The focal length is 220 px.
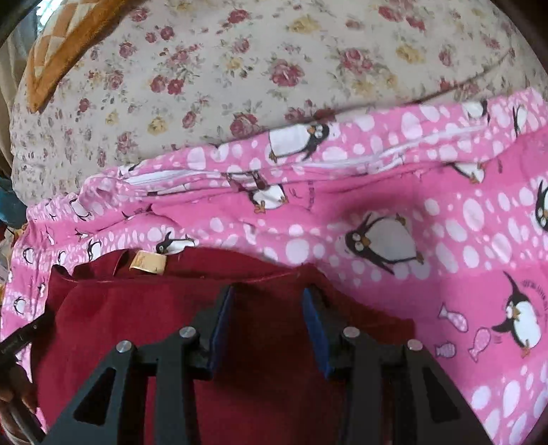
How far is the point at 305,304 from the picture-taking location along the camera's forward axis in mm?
109

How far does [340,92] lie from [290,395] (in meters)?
0.21

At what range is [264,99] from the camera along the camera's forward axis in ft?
0.54

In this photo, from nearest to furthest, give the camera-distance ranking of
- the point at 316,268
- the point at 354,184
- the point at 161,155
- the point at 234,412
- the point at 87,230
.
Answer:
the point at 234,412
the point at 316,268
the point at 354,184
the point at 161,155
the point at 87,230

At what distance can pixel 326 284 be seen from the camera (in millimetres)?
118

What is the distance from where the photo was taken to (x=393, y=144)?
0.14m

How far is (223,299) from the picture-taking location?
0.336 feet

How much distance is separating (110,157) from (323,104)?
26.1 centimetres

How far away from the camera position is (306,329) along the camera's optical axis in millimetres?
104

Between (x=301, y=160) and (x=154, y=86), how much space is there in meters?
0.19

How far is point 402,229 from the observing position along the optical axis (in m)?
0.14

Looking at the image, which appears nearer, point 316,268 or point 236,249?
point 316,268

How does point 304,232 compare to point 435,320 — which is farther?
point 304,232

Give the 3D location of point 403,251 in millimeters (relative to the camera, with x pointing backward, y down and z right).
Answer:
(-125, 18, 86)

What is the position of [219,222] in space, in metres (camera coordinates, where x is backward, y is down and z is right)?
(-0.187, 0.000, -0.048)

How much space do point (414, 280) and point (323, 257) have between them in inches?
2.52

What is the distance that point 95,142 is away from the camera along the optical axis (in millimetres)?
220

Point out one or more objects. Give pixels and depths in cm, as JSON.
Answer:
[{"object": "pink cloth", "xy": [453, 241], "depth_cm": 11.4}]
